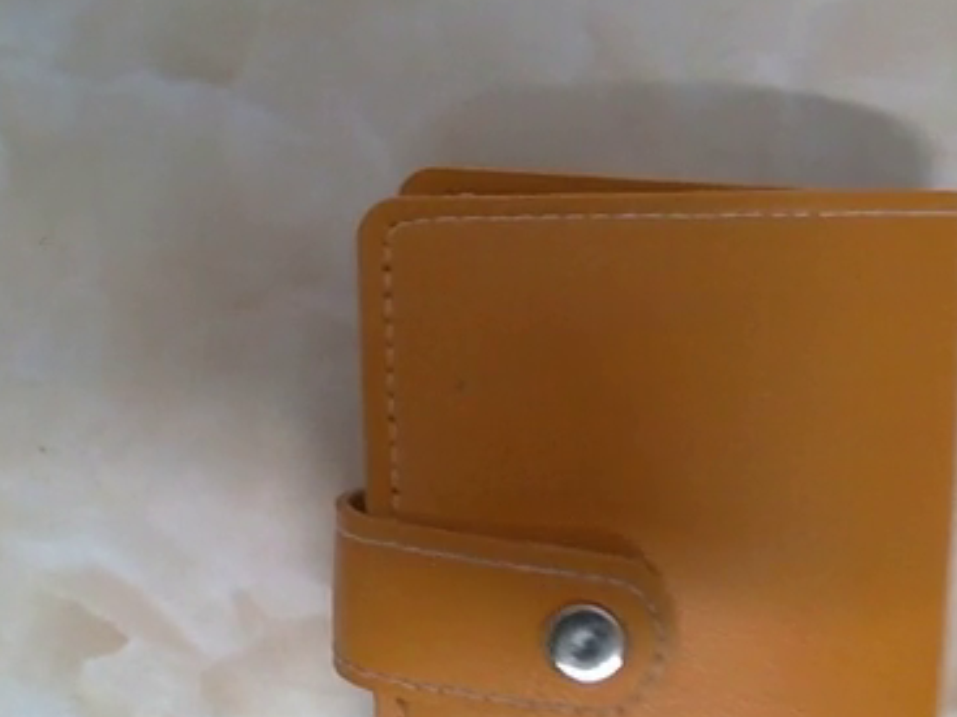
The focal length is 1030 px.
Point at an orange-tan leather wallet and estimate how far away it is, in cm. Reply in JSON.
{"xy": [642, 541], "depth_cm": 12.4}
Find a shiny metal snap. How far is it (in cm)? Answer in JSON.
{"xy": [585, 637], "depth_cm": 12.1}
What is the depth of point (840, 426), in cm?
12.3
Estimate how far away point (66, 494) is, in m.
0.141
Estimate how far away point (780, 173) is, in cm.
13.8
